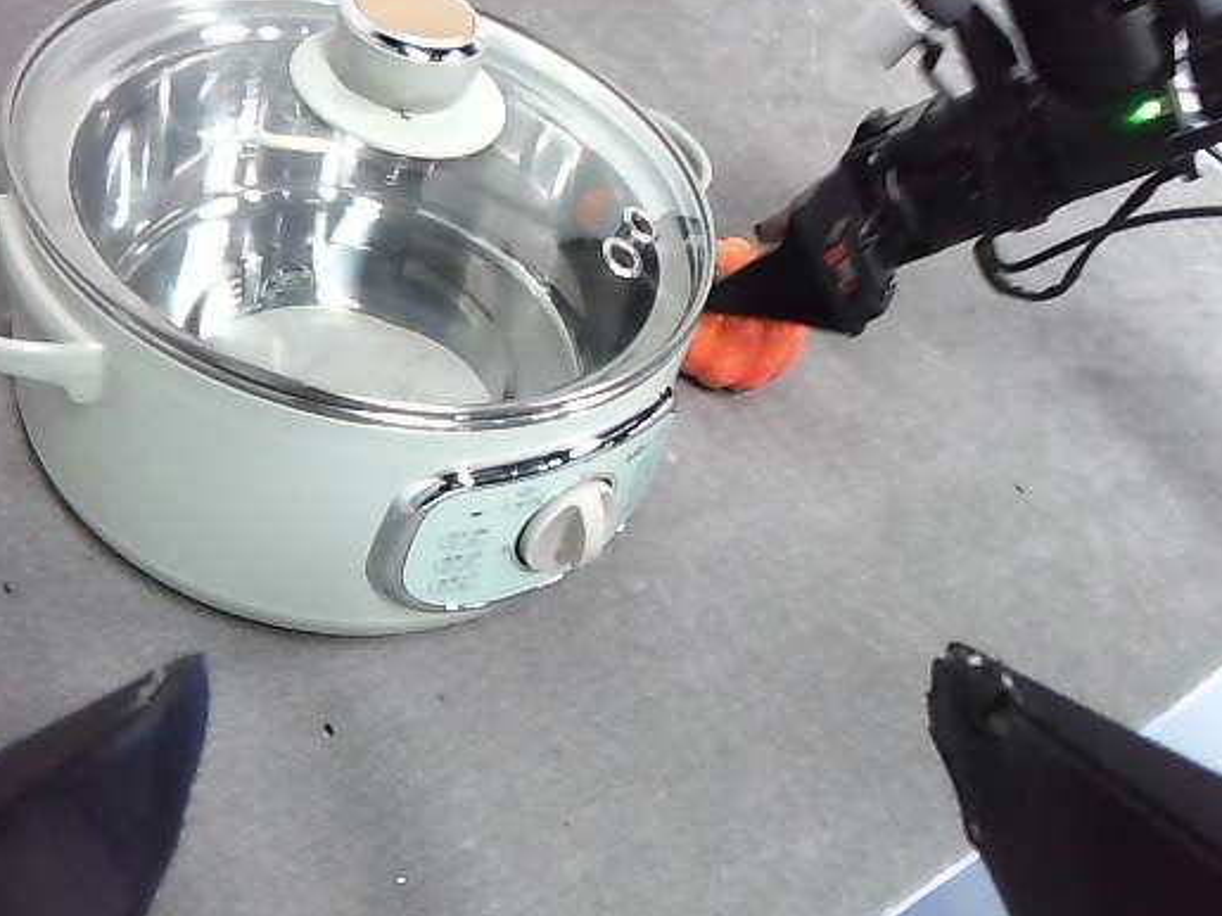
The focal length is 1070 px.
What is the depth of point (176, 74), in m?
0.40
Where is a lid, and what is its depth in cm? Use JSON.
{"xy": [433, 257], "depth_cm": 49.4}
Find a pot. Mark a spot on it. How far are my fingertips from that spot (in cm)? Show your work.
Where the fingertips would meet: pixel (574, 683), depth ≈ 13.3 cm
Pot: pixel (354, 269), depth ≈ 49.8 cm
Forward = object depth - fingertip depth = 49.8 - 13.3 = 36.5 cm
Right of the fingertips ≈ -10.2 cm
Down from the fingertips ≈ -11.8 cm
Straight-line distance = sqrt(forward^2 + right^2 + down^2) = sqrt(36.5^2 + (-10.2)^2 + (-11.8)^2) = 39.7 cm
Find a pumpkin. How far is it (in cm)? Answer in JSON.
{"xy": [739, 352], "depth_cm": 53.8}
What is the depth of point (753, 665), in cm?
45.8
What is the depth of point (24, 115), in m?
0.34
